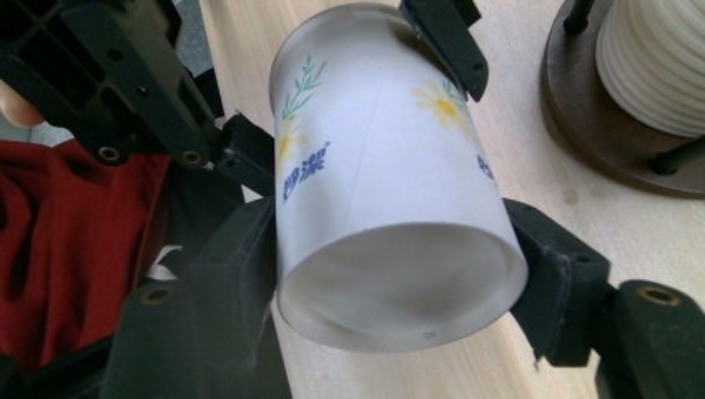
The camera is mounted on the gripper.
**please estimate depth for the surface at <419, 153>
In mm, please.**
64 mm

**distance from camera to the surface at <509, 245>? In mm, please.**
65 mm

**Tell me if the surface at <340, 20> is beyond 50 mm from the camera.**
Yes

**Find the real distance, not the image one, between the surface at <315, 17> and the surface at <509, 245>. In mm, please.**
76 mm

